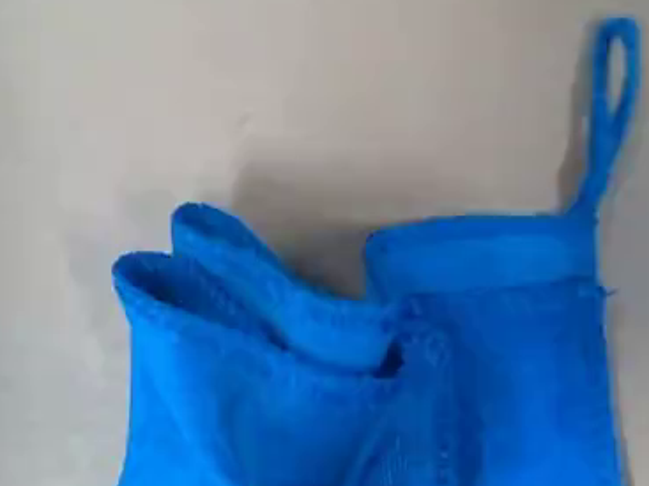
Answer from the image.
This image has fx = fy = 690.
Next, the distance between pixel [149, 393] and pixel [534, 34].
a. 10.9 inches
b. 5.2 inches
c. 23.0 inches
b
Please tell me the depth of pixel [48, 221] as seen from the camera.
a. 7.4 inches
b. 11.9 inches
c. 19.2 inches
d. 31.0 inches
a
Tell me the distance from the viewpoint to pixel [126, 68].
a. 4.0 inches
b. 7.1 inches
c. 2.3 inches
b
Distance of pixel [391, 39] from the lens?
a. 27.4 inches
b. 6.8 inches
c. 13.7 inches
b
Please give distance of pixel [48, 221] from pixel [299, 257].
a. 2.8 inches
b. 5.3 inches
a
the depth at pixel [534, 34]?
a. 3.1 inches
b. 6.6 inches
b
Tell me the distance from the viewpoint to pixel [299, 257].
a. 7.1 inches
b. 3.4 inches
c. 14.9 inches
a
